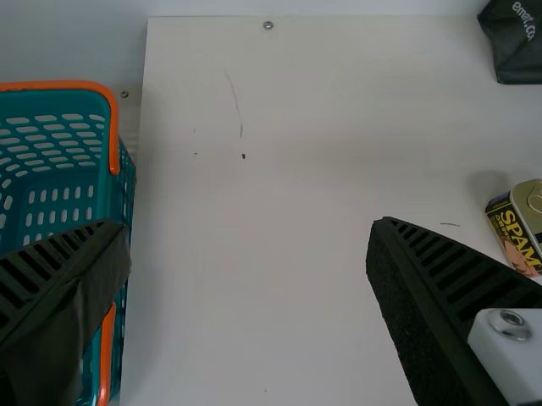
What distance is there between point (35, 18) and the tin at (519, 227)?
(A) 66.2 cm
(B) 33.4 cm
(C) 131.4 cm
A

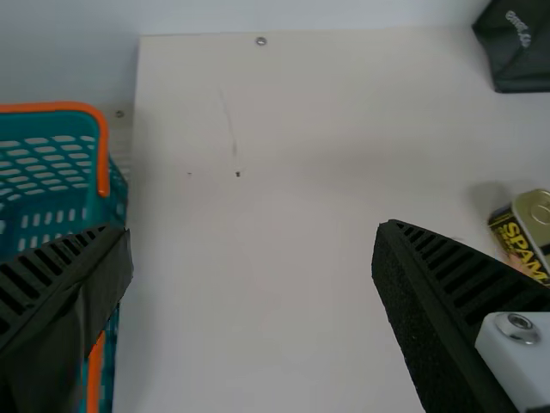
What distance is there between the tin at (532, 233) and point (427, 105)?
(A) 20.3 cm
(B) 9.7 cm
A

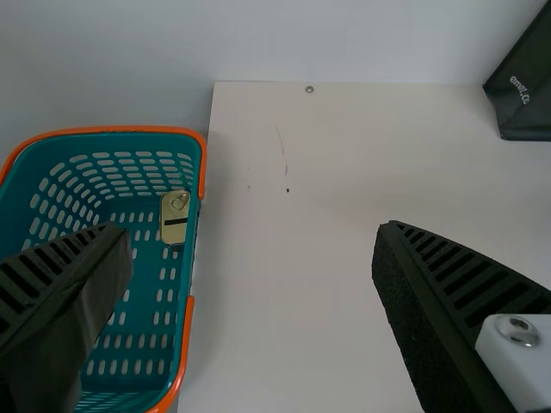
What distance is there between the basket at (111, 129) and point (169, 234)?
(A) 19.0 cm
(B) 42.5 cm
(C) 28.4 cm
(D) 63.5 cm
A

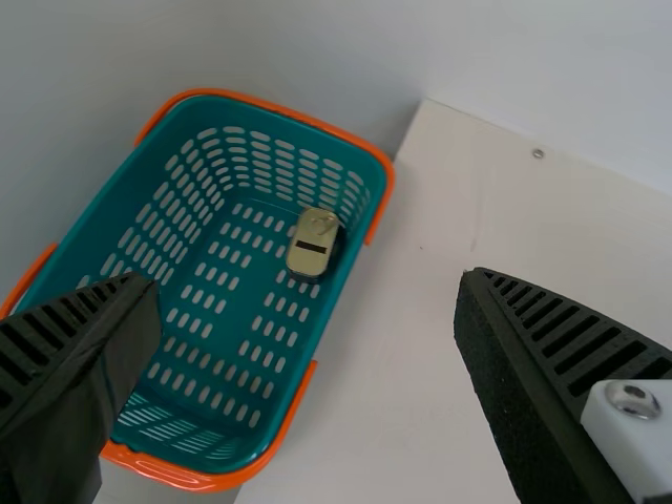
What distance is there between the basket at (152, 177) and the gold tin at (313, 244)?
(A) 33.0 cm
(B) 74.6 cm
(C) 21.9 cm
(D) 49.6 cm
C

